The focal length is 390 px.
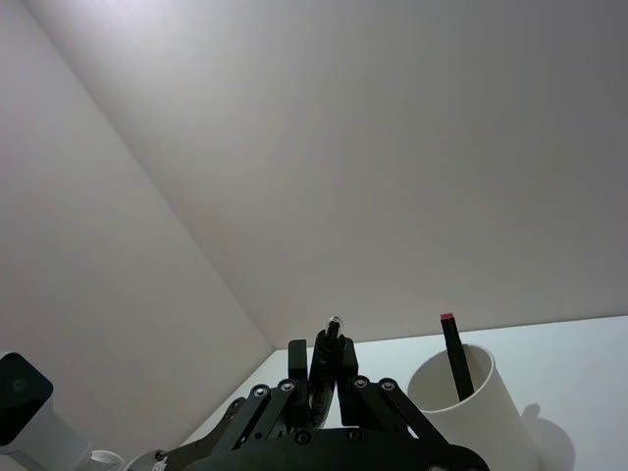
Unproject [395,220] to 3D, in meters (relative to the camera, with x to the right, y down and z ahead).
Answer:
(0.127, -0.024, 0.589)

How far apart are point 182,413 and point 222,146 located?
2.016ft

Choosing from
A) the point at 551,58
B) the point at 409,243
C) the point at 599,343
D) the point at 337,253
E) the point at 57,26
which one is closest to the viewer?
the point at 551,58

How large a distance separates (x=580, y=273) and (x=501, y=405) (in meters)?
0.225

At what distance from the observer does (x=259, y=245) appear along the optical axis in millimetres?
844

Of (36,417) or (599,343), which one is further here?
(599,343)

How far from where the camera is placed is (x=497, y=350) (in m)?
0.536

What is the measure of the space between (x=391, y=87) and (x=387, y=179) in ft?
0.425

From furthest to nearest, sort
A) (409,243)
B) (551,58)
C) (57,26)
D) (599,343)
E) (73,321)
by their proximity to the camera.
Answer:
(57,26) > (73,321) > (409,243) > (599,343) > (551,58)

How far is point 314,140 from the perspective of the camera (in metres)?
0.601

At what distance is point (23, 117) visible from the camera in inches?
32.33

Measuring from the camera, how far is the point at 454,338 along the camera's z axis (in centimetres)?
38.2

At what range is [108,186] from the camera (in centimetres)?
90.2

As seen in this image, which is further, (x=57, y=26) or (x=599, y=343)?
(x=57, y=26)

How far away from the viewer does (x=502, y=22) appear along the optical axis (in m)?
0.374

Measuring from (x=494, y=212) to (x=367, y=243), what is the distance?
21.8 cm

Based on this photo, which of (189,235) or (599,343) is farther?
(189,235)

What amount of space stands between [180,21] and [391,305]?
606 mm

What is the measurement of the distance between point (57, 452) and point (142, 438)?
2.232 feet

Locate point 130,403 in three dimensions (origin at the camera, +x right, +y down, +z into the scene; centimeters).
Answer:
(-39.4, 36.3, 82.8)

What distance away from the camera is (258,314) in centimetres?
103.4

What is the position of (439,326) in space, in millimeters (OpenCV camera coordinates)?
(214, 152, 650)

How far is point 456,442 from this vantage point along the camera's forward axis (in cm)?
33.5
